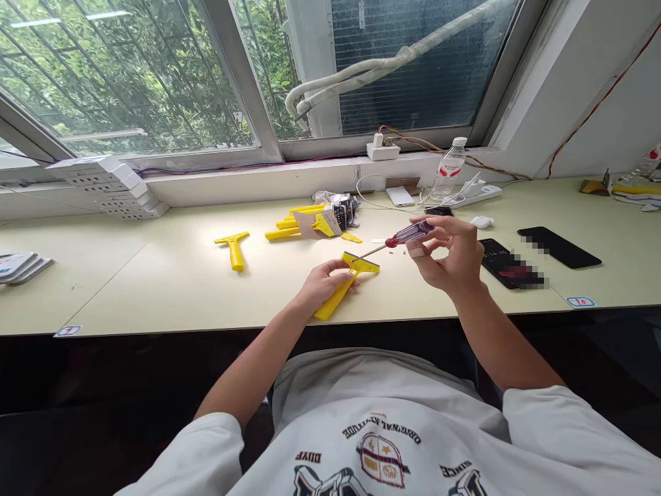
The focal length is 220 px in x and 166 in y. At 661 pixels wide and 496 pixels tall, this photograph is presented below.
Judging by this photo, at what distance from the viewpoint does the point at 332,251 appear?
0.566 m

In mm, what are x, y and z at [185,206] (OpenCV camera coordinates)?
(-561, -212, 867)

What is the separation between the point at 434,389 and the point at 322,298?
28.4 cm

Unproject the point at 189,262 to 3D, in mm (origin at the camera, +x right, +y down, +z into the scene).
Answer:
(-380, 51, 602)

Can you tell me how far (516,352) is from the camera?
11.17 inches

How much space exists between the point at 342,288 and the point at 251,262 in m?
0.274

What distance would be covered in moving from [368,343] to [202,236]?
625mm

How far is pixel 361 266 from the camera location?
0.472 metres

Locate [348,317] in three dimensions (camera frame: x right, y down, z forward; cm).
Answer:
(3.5, 18.1, 42.4)

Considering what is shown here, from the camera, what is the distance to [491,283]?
430 millimetres

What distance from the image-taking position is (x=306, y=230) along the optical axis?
1.996ft

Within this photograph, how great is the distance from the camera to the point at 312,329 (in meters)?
0.596

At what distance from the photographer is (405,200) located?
27.83 inches

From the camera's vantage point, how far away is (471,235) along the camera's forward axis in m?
0.224

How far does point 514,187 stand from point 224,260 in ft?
3.176

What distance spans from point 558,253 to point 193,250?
926 millimetres

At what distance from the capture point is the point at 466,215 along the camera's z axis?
62.7cm

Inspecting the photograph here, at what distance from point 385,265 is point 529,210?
0.488m
